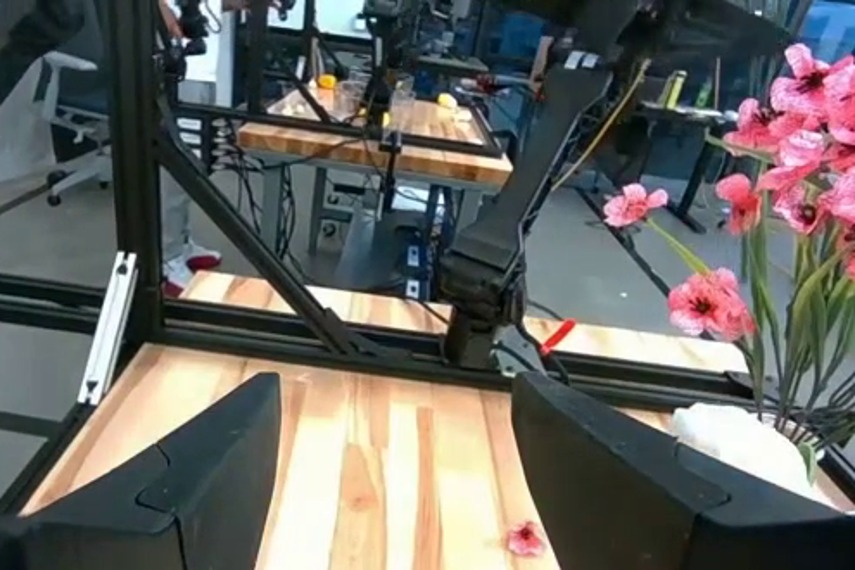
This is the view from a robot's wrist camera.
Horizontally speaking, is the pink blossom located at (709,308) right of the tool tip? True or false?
True
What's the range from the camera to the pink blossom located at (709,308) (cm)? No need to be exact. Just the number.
27
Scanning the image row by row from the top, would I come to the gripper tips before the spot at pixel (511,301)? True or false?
False
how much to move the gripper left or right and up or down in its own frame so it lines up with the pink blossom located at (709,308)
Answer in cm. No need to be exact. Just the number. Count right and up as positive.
[16, -4]
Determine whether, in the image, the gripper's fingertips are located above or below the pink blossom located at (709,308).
Below
